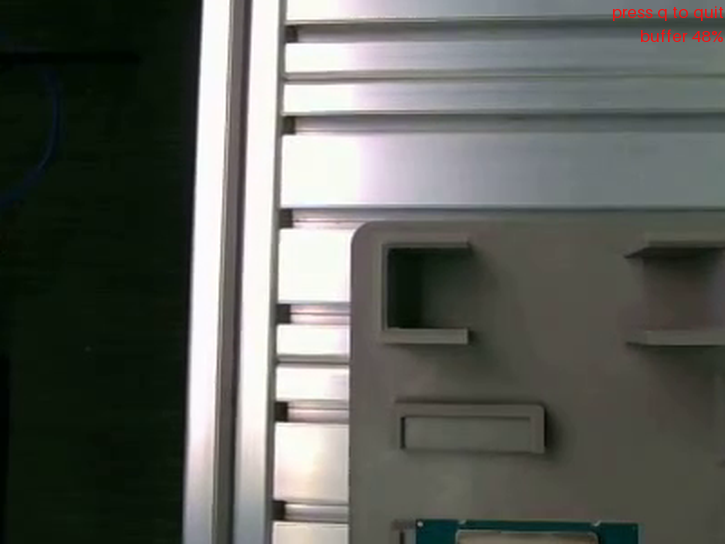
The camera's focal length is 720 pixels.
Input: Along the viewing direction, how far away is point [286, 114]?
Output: Approximately 11.9 inches.
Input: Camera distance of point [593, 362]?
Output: The depth is 10.7 inches.
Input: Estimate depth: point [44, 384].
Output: Around 44.9 inches.
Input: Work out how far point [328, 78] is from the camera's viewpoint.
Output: 11.9 inches, roughly.
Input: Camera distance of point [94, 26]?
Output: About 46.3 inches from the camera.
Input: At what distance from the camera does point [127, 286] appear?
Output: That's 44.6 inches.
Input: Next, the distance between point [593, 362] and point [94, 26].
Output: My estimate is 44.5 inches.
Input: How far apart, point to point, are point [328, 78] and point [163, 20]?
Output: ~38.0 inches
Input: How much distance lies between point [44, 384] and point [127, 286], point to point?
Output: The distance is about 7.8 inches.
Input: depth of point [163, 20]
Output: 45.6 inches or so.
